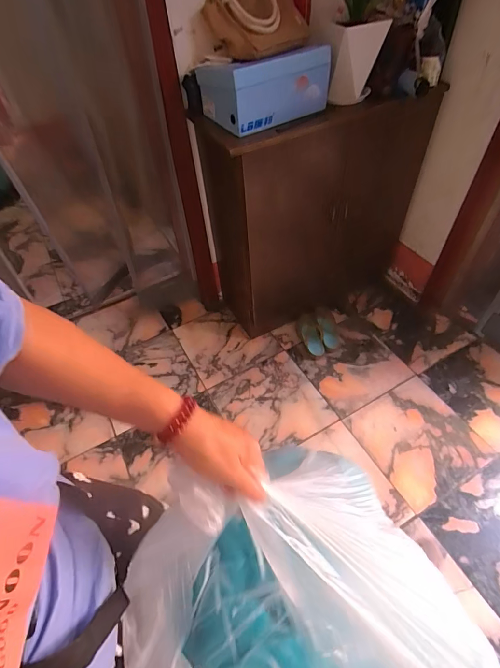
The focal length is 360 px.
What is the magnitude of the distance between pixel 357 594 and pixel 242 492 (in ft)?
0.593

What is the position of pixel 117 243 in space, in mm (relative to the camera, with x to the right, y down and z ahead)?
(-707, -481, 1923)

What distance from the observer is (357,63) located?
3.511 feet

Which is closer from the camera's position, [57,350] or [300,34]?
[57,350]

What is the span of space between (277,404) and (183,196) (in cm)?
95.2

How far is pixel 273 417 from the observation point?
4.713 feet

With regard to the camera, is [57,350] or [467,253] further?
[467,253]

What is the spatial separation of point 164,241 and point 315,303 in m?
1.022

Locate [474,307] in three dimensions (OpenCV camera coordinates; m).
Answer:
(0.988, -0.116, 1.590)

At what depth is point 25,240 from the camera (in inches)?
87.76

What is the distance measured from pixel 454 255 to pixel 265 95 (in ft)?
3.505

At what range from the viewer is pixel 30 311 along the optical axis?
33.6 centimetres

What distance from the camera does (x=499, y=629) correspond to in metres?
1.002

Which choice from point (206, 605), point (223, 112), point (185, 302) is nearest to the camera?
point (206, 605)

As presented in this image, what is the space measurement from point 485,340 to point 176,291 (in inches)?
56.76

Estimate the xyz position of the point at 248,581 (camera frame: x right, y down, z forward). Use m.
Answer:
(-0.002, 0.448, 0.656)

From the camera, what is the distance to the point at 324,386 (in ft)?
4.922

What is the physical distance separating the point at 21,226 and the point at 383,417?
7.571ft

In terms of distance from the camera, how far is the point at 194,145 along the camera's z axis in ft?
4.074

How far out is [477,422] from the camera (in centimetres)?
138.8

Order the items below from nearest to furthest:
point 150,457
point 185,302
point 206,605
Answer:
1. point 206,605
2. point 150,457
3. point 185,302

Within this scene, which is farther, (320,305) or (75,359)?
(320,305)

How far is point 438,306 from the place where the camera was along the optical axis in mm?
1661
